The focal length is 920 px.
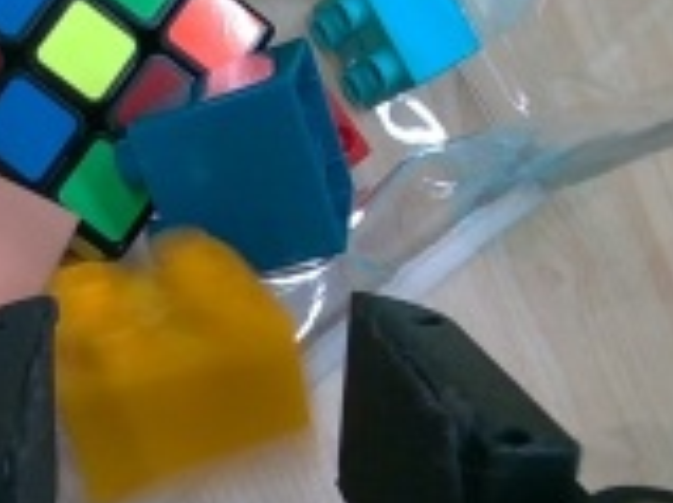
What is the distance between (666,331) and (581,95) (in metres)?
0.07

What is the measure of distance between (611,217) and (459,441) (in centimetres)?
22.7

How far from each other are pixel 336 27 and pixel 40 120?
0.317 feet

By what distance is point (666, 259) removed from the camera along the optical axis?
0.30m

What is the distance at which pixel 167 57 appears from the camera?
0.559ft

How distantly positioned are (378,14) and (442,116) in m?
0.05

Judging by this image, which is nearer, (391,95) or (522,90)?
(391,95)

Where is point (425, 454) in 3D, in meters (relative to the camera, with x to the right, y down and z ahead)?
(0.007, 0.017, 0.081)

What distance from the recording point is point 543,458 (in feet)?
0.24

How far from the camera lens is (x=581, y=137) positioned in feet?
0.87

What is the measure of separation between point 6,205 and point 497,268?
6.40 inches

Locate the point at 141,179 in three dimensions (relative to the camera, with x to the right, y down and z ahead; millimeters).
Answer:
(-35, -13, 165)

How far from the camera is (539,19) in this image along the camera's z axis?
0.942ft

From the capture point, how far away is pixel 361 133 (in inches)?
10.06

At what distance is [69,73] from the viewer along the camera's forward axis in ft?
0.53

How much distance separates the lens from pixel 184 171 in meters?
0.15

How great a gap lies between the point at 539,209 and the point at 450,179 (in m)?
0.03

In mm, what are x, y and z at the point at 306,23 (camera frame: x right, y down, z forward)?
(-9, -60, 250)

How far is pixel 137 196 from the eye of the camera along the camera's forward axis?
165mm
